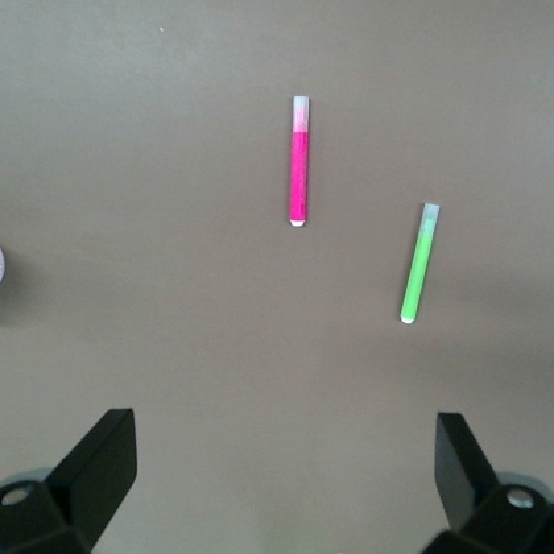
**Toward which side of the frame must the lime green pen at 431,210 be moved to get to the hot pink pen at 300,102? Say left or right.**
left

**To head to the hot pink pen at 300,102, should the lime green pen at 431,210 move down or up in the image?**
up

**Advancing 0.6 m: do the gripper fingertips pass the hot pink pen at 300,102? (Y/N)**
Y

